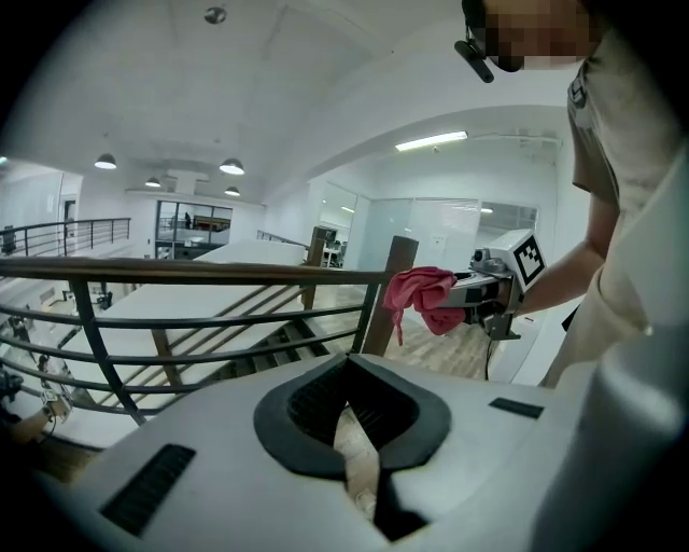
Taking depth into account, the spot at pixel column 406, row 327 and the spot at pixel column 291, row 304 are 6 ft apart.
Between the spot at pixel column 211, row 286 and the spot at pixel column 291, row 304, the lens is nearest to the spot at pixel column 211, row 286.
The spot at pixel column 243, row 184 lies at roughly 17 ft from the camera.
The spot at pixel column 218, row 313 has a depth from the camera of 6 ft.
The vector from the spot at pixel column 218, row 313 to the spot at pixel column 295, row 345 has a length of 6 ft.
